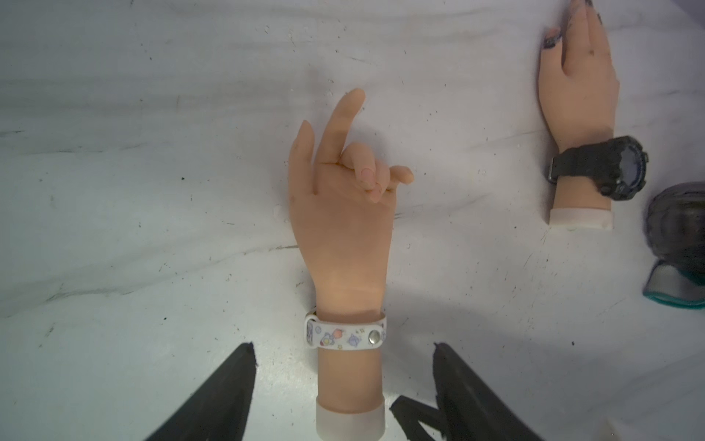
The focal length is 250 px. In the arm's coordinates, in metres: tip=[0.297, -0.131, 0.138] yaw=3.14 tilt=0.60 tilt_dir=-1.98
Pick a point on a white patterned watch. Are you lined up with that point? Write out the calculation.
White patterned watch: pixel (326, 336)
Where the gripper would land if it went straight down: (315, 300)
Gap right in the image ≈ 0.006 m
Gap up in the image ≈ -0.018 m
Image right, in the arm's axes = (cos(yaw), sin(yaw)) = (cos(3.14), sin(3.14)) = (-1.000, 0.002)
Image up, in the arm's axes = (-sin(yaw), cos(yaw)) = (-0.002, -1.000)
Move = gap right × image right + gap up × image up = 0.006 × (-1.000, 0.002) + (-0.018) × (-0.002, -1.000) = (-0.006, 0.018) m
New position = tip + move = (0.297, -0.131) + (-0.006, 0.018) = (0.291, -0.113) m
Distance to move = √((-0.006)² + 0.018²) = 0.019 m
Lined up (within 0.02 m)? 0.019 < 0.02, so yes
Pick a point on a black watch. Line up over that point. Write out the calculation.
Black watch: pixel (613, 161)
Where the gripper would land if it went straight down: (315, 300)
Gap right in the image ≈ 0.260 m
Gap up in the image ≈ 0.103 m
Image right, in the arm's axes = (cos(yaw), sin(yaw)) = (cos(3.14), sin(3.14)) = (-1.000, 0.002)
Image up, in the arm's axes = (-sin(yaw), cos(yaw)) = (-0.002, -1.000)
Move = gap right × image right + gap up × image up = 0.260 × (-1.000, 0.002) + 0.103 × (-0.002, -1.000) = (-0.260, -0.102) m
New position = tip + move = (0.297, -0.131) + (-0.260, -0.102) = (0.037, -0.233) m
Distance to move = √((-0.260)² + (-0.102)²) = 0.279 m
Lined up to begin with (within 0.02 m)? 0.279 ≥ 0.02, so no
